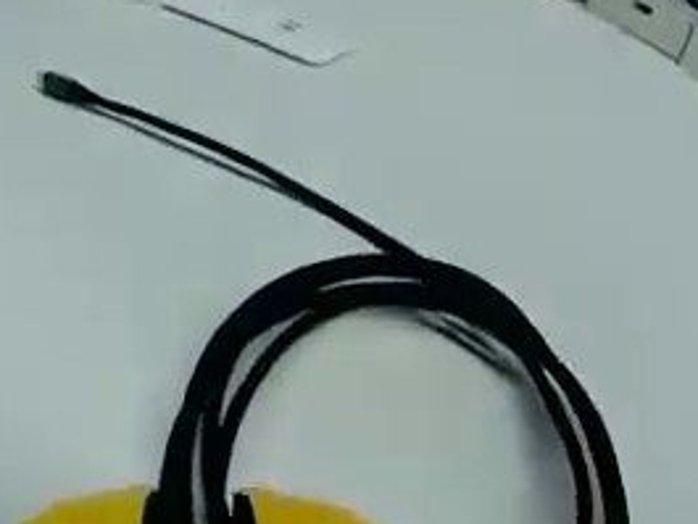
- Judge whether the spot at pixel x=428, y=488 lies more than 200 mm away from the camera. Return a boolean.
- false
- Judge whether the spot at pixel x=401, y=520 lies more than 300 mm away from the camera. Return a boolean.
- false
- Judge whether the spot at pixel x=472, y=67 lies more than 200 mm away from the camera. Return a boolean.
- true
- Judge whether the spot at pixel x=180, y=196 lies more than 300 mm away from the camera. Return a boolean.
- false
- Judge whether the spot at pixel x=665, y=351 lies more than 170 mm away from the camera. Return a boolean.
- true
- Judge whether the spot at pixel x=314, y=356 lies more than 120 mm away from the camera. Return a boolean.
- true
